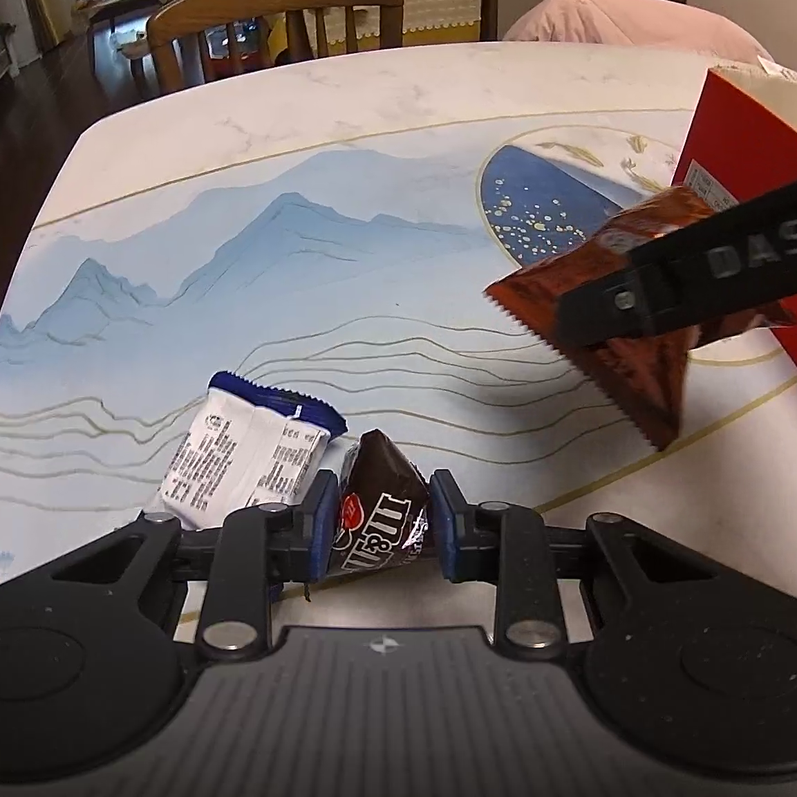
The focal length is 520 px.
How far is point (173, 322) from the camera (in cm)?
25.3
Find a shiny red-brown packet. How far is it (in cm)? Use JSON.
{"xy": [639, 374], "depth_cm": 14.4}
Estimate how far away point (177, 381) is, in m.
0.23
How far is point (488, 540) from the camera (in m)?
0.10
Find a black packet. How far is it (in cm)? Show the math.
Position in the image: (382, 508)
Endpoints: (374, 569), (391, 442)
Apparent span = √((391 - 374)² + (569 - 442)²) = 128 px
Actual span ≈ 3.5 cm
Depth = focal length × actual span / apparent span = 520 × 3.5 / 128 = 14.2 cm
